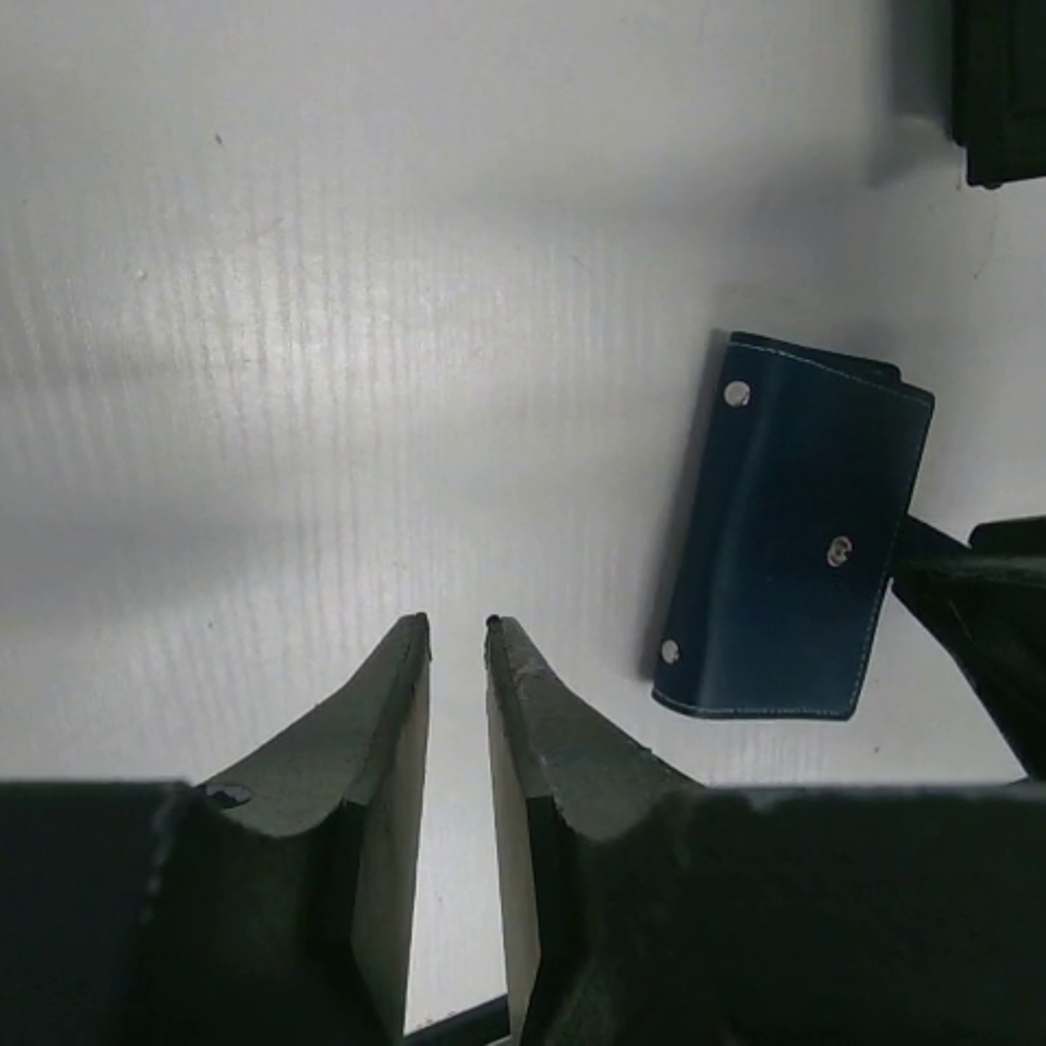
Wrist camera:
pixel of the card holder = column 787, row 534
